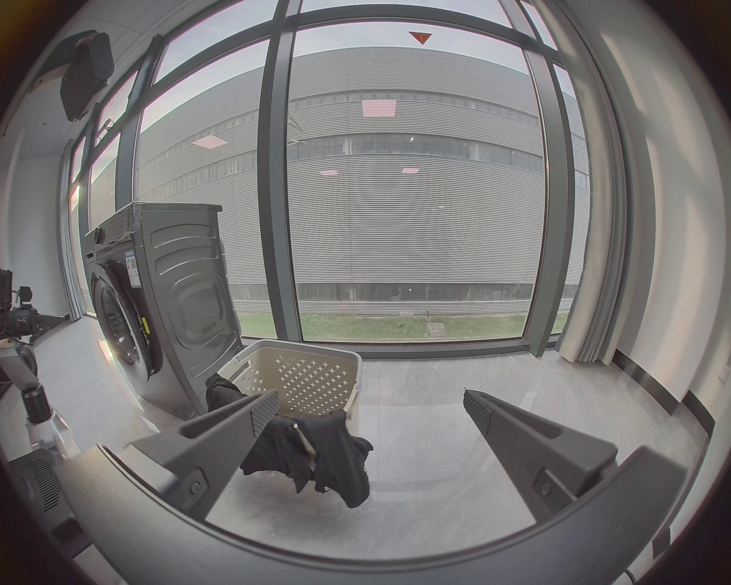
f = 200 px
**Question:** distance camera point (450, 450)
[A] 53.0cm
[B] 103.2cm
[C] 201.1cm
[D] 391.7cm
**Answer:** [A]

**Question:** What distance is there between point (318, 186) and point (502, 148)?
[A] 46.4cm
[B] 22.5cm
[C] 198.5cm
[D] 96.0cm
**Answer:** [D]

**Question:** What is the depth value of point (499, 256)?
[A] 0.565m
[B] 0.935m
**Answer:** [B]

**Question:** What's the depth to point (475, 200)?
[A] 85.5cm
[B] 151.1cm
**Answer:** [A]

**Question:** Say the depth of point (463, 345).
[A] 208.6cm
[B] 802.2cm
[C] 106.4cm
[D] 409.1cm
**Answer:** [C]

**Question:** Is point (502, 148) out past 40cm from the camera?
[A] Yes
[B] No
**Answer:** [A]

